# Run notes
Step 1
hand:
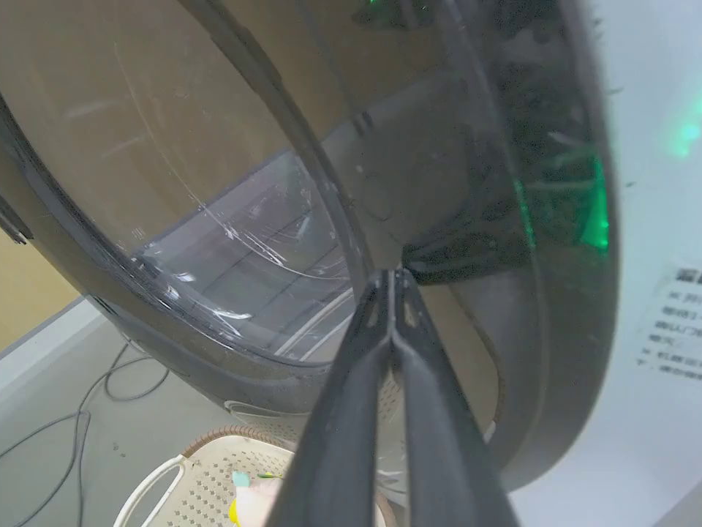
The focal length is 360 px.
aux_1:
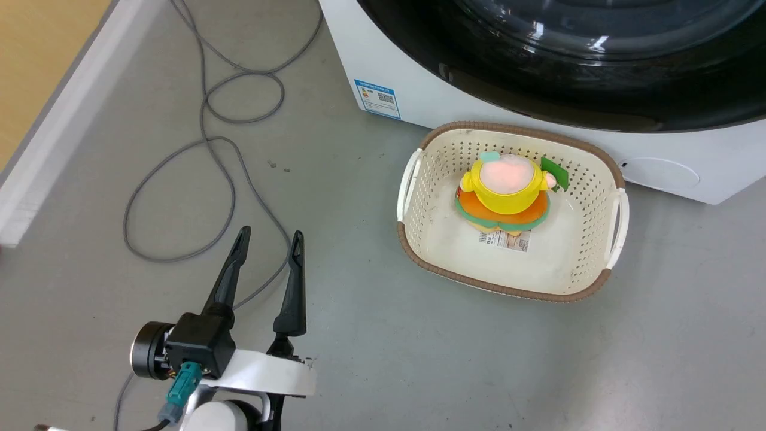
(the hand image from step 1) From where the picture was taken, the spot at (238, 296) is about 14.5 inches away.
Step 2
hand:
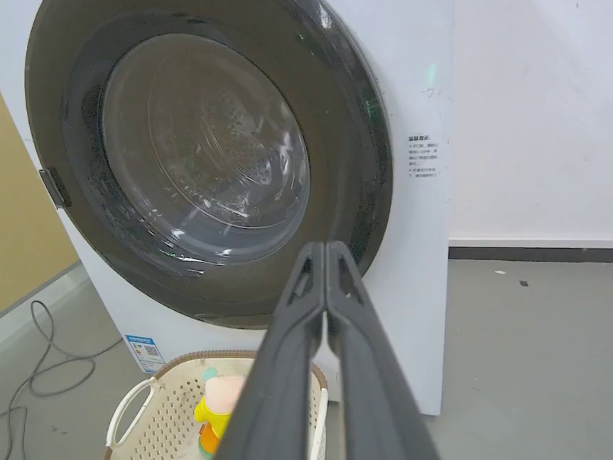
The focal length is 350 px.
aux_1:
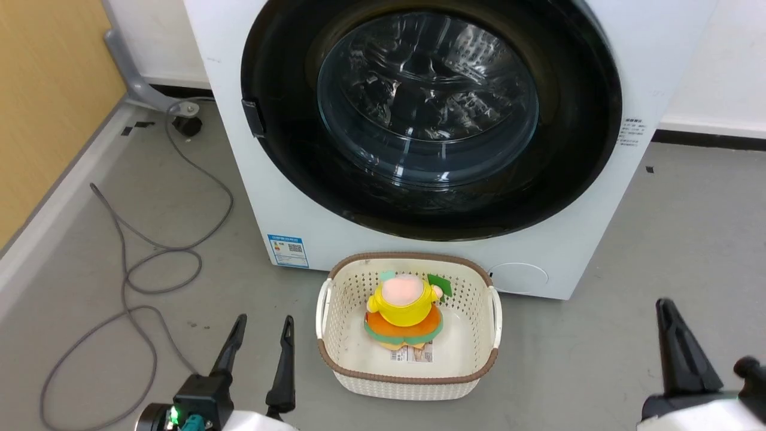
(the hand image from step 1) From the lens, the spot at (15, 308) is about 35.5 inches away.
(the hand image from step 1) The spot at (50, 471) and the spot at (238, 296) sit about 26.7 inches from each other.
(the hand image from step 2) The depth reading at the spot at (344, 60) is 12.2 inches.
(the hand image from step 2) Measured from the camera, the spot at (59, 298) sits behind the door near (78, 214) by 25.1 inches.
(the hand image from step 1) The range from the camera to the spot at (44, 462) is 28.7 inches.
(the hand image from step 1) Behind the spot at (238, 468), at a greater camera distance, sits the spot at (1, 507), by 5.6 inches.
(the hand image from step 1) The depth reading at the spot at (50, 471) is 27.9 inches.
